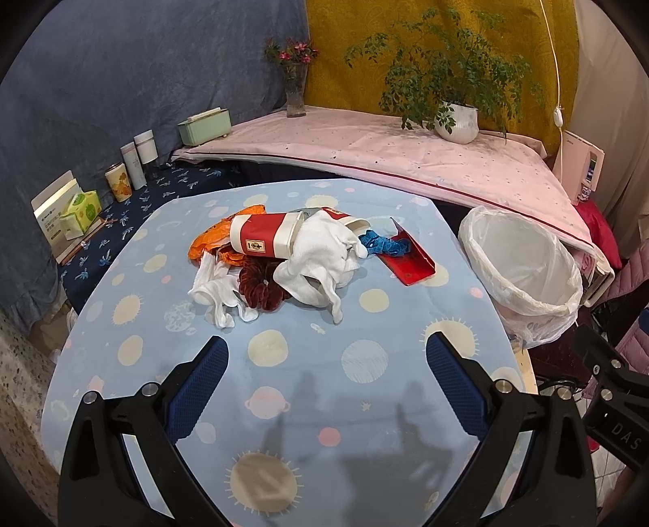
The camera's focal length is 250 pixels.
Question: camera-to-point at <363, 55> minus camera-to-point at <248, 242> (cm)? Answer in JSON.
Answer: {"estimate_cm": 52.6}

Question: Of the point at <284, 335> and the point at <240, 158>, which is a longer way from the camera? Answer in JSON.
Answer: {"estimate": "point at <240, 158>"}

Question: Give the depth of the point at <307, 286> relative to the camera. Give it in cm. Answer in JSON.
Answer: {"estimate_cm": 27.6}

